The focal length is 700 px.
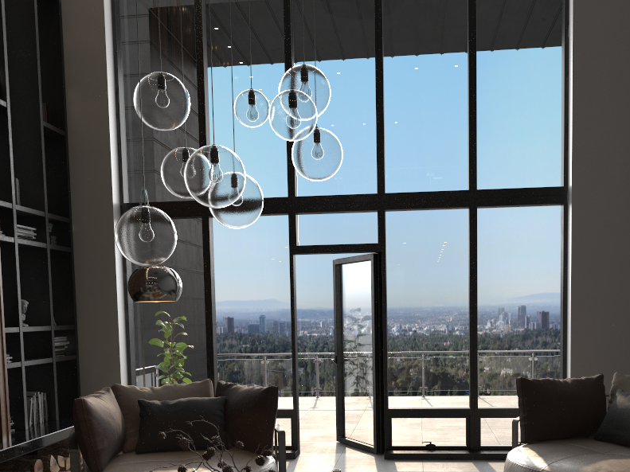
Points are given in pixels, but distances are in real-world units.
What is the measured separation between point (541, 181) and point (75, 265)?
14.9ft

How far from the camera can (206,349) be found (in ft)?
22.5

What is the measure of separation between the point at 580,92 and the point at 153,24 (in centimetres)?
409

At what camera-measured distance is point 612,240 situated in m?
6.23

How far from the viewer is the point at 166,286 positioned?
13.7 feet

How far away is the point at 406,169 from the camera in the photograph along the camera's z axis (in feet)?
22.5

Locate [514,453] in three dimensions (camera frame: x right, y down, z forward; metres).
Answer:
(1.41, 1.52, 4.71)

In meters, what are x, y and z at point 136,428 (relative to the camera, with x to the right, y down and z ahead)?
(-1.33, 1.42, 5.07)

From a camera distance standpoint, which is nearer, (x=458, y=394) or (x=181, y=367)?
(x=458, y=394)

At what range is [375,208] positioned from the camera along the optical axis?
266 inches

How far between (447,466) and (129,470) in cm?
292

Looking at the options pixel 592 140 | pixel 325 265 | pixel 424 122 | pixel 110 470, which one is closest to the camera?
pixel 110 470

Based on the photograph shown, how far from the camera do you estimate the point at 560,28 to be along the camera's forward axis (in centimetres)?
677

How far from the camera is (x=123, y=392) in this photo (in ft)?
17.1

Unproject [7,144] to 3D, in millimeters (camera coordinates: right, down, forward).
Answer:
(-2524, -726, 6082)

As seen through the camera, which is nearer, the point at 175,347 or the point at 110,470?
the point at 110,470

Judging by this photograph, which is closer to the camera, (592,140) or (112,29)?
(592,140)

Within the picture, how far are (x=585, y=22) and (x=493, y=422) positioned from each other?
3.66m

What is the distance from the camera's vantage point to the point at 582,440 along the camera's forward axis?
496 cm

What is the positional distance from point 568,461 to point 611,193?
287 cm

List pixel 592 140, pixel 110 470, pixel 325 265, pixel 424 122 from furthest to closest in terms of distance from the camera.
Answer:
pixel 325 265
pixel 424 122
pixel 592 140
pixel 110 470

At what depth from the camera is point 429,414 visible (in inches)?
254

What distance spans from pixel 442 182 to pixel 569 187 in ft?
3.78
